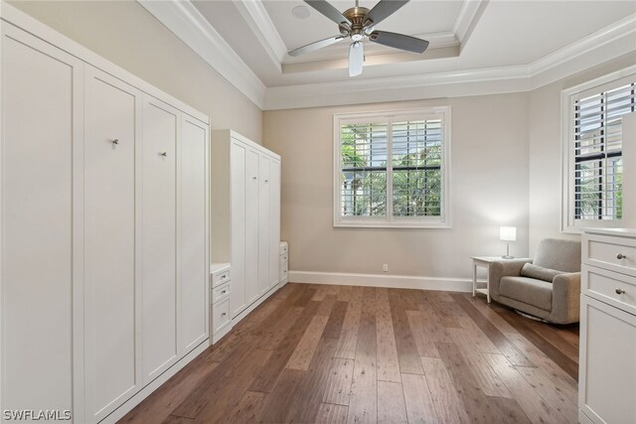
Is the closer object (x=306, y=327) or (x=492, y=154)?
(x=306, y=327)

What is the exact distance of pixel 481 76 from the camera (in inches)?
154

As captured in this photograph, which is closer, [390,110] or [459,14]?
[459,14]

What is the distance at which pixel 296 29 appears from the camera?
130 inches

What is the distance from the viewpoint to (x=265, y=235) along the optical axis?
3.70 m

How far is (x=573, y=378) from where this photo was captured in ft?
6.40

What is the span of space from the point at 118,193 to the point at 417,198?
387 centimetres

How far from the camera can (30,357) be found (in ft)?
3.75

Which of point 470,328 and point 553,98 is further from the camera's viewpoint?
point 553,98

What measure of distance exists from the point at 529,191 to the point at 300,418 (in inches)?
168

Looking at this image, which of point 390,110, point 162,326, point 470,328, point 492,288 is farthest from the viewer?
point 390,110

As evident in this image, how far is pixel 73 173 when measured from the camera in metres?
1.31

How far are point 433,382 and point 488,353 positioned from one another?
773mm

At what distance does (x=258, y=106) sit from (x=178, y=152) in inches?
108

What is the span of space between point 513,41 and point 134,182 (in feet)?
14.0

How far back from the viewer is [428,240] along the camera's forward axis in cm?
417

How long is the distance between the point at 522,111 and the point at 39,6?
5219 millimetres

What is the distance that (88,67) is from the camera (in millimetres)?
1377

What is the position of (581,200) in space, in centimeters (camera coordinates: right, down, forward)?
(335, -15, 336)

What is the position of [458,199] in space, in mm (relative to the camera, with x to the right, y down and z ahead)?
(2174, -200, 4090)

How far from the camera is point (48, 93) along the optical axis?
3.94 feet

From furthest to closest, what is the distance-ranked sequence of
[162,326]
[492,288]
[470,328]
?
[492,288]
[470,328]
[162,326]

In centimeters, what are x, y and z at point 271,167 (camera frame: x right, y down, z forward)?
(-69, -67, 394)
